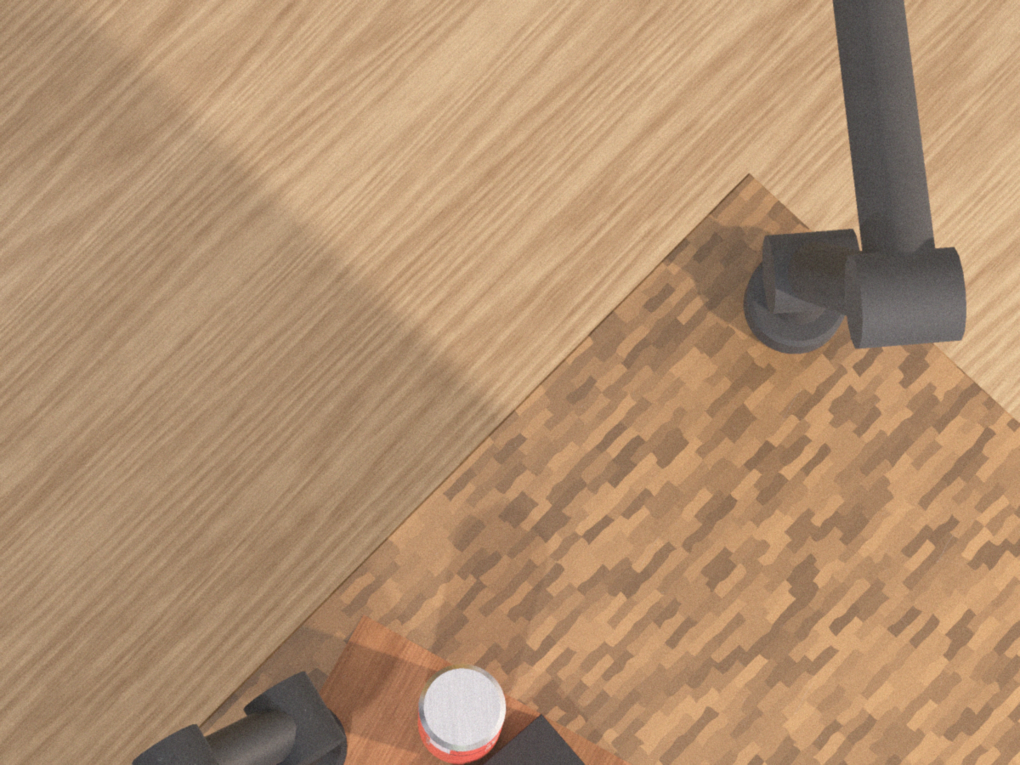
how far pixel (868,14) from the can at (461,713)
0.62 m

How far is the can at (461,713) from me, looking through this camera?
2.15 m

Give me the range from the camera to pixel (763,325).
2.31 m

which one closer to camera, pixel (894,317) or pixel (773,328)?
Pixel (894,317)

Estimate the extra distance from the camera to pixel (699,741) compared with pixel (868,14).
0.36 m

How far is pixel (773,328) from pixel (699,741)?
0.34 m

